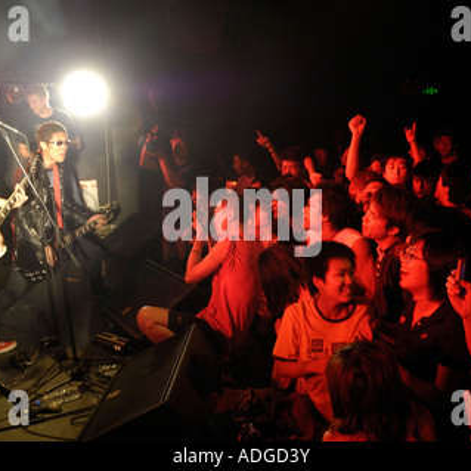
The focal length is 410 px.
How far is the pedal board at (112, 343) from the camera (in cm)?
305.7
